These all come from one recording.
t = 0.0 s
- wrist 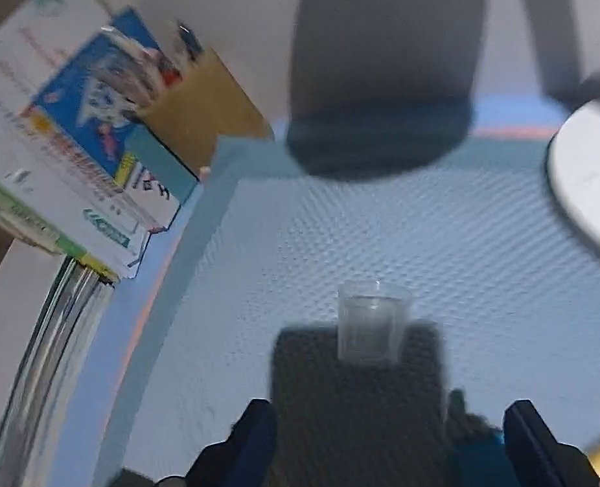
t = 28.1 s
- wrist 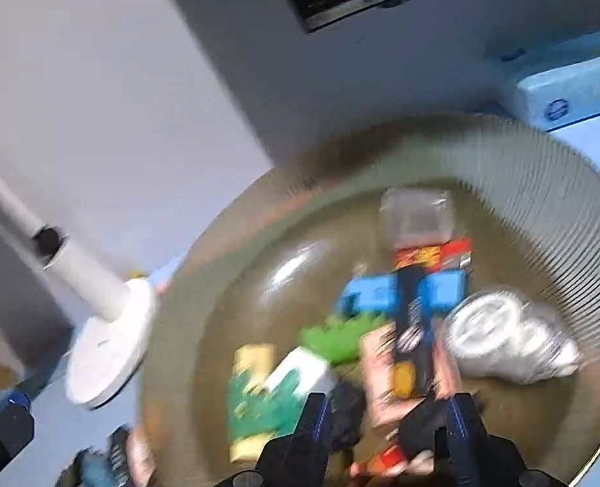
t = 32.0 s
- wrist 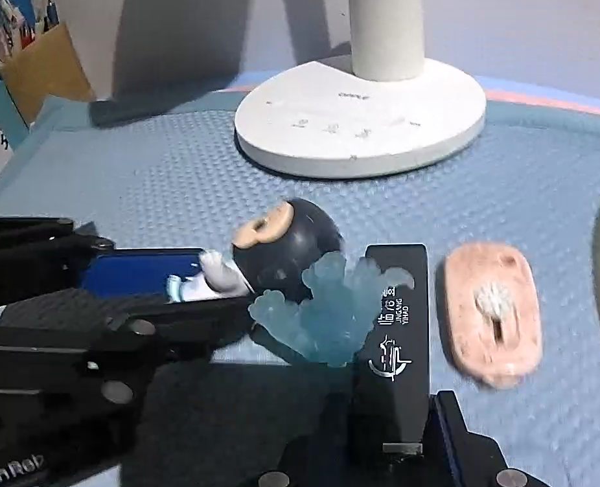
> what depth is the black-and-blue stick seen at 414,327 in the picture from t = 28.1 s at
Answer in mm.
206 millimeters.
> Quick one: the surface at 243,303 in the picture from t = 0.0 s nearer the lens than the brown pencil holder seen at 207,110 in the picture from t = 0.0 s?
Yes.
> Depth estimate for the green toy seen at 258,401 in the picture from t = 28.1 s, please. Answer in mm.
213 millimeters.
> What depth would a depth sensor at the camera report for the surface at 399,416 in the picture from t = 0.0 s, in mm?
157 millimeters.
